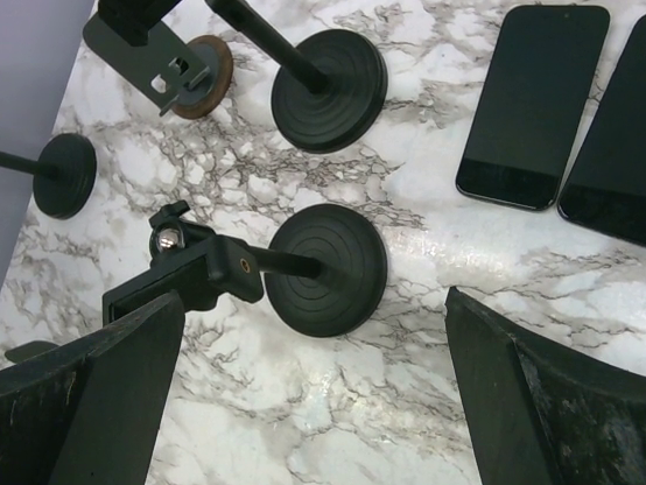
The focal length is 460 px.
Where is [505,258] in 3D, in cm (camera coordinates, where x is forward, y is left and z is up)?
(32.4, -13.0, -1.1)

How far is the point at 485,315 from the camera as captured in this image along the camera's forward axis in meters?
0.116

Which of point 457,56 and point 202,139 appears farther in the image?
point 202,139

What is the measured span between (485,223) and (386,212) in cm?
7.9

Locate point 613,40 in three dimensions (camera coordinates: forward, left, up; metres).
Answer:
(0.308, -0.201, 0.140)

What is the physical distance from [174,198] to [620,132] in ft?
1.347

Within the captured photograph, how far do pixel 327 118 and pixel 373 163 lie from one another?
57 mm

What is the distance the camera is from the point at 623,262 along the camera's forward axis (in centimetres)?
28.8

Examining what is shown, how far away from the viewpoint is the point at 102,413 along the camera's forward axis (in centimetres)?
9.9

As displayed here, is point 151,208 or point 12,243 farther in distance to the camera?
point 12,243

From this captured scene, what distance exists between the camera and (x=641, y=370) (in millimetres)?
276

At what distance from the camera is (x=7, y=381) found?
83 millimetres

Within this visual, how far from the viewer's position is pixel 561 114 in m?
0.312

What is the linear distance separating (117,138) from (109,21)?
357mm

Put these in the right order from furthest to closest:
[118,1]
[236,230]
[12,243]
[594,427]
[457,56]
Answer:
[12,243] → [236,230] → [457,56] → [118,1] → [594,427]

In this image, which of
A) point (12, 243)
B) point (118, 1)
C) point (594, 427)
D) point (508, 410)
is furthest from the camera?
point (12, 243)

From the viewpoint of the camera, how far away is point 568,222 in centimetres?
30.5

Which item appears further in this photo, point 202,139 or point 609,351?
point 202,139

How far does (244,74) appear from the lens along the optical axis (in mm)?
471

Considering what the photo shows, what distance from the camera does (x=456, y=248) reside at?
342 mm

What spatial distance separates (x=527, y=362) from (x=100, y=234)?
0.554 m

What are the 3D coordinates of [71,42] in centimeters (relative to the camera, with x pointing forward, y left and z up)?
(66.7, 36.6, 29.1)

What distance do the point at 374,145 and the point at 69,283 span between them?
1.382 ft
